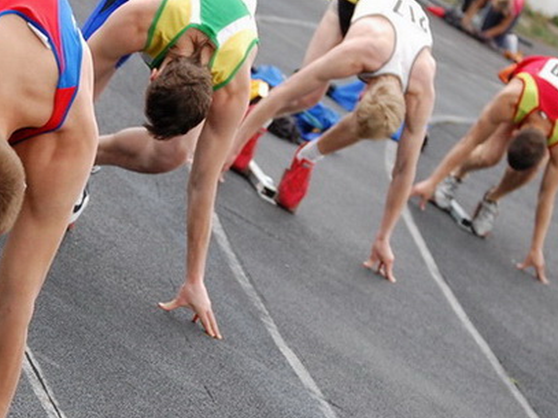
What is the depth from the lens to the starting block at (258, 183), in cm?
1003.9
